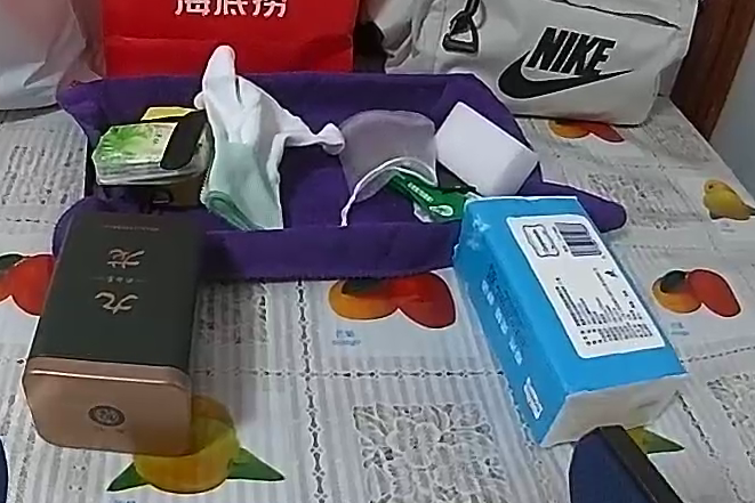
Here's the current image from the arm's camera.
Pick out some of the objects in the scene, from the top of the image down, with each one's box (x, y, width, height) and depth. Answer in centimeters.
white glove: [194, 46, 150, 183]; 47.8 cm
purple fabric tray: [54, 72, 572, 209]; 44.7 cm
white sponge: [436, 102, 101, 94]; 51.7 cm
white face mask: [339, 111, 98, 114]; 54.1 cm
green packet: [386, 173, 83, 49]; 48.6 cm
blue white box: [455, 197, 230, 248]; 35.2 cm

